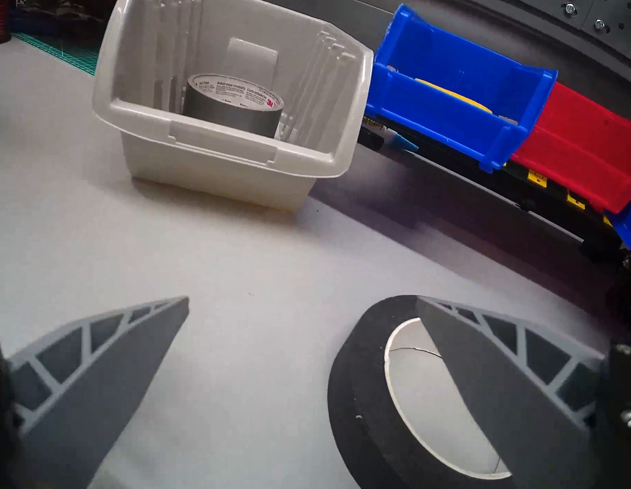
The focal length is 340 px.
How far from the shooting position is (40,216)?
17.0cm

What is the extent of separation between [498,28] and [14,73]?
53.1cm

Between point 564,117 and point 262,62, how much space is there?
320mm

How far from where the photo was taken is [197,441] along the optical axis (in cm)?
12.1

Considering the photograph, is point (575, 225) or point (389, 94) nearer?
point (389, 94)

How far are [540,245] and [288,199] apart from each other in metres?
0.32

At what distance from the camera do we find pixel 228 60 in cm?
34.3

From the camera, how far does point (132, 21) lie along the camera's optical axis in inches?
6.28

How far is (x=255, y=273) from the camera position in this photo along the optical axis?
0.20 m

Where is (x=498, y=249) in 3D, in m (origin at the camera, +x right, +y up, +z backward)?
(0.183, -0.007, -0.330)

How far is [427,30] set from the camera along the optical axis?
302mm

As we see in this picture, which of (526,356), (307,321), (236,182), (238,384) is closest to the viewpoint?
(526,356)

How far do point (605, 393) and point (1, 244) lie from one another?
0.23 metres

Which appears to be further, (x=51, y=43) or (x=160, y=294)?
(x=51, y=43)

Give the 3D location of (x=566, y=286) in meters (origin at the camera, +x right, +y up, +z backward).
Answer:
(0.254, -0.045, -0.322)

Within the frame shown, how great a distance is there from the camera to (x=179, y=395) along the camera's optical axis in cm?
13.2

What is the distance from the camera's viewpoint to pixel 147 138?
0.17 metres

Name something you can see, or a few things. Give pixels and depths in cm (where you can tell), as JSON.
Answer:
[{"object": "beige bin", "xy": [221, 157], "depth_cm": 18.8}, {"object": "silver roll", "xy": [233, 104]}]
